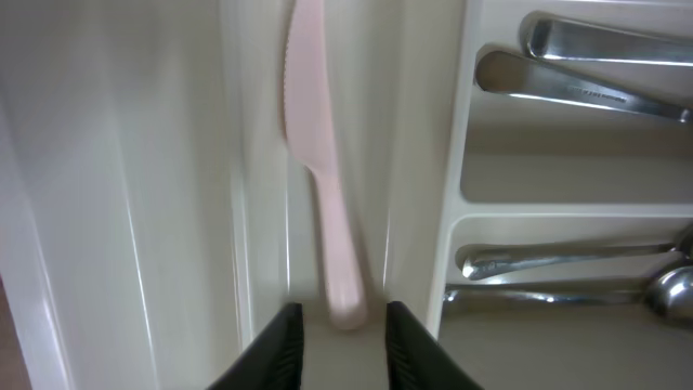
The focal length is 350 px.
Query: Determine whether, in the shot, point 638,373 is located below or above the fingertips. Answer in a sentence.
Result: Point 638,373 appears below the fingertips in the shot.
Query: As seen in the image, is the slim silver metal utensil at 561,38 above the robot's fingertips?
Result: Yes.
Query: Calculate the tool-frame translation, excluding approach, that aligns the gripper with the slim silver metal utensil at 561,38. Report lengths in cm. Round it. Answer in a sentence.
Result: You point straight at the slim silver metal utensil at 561,38 after moving 10 cm right and 7 cm up.
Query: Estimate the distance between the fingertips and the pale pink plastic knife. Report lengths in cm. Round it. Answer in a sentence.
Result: The distance separating the pale pink plastic knife from the fingertips is 11 cm.
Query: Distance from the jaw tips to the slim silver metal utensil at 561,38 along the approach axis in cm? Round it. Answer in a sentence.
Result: The along-axis distance from the fingertips to the slim silver metal utensil at 561,38 works out to 11 cm.
